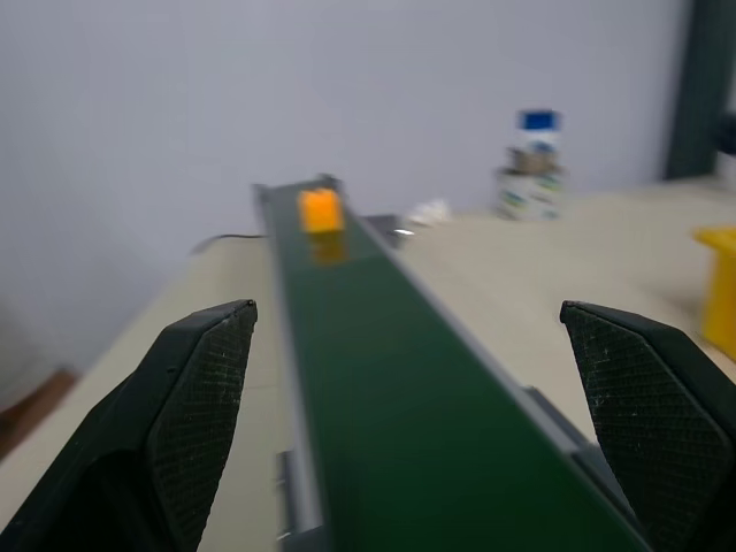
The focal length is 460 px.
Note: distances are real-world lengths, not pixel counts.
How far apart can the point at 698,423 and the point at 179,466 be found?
0.237 ft

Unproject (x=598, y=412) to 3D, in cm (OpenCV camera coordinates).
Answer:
(4.5, 2.6, 8.9)

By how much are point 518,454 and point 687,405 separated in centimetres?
9.1

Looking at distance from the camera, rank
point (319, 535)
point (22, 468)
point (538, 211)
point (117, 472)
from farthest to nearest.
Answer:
point (538, 211) > point (22, 468) > point (319, 535) > point (117, 472)

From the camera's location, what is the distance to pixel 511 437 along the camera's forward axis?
153 mm

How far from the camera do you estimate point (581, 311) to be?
94 millimetres

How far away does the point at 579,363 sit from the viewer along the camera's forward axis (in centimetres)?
9.7

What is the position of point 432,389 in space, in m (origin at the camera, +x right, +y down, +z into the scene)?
(0.026, 0.044, 0.181)

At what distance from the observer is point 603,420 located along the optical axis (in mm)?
87

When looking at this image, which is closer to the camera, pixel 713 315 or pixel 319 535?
pixel 319 535

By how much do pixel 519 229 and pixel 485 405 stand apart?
43.4 cm

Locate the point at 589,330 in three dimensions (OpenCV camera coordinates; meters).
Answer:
(0.045, 0.010, 0.091)

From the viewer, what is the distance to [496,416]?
0.163 metres

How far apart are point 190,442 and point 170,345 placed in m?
0.016

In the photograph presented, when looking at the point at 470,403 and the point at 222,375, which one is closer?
the point at 222,375

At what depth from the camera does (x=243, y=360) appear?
95 mm

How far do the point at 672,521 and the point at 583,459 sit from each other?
7.8 centimetres

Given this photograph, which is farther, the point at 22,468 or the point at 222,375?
the point at 22,468

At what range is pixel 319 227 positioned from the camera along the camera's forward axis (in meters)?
0.421

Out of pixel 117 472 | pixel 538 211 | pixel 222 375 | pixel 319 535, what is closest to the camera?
pixel 117 472

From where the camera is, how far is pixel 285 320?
0.812ft

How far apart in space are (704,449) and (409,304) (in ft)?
0.627

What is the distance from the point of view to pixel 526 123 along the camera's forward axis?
569 mm
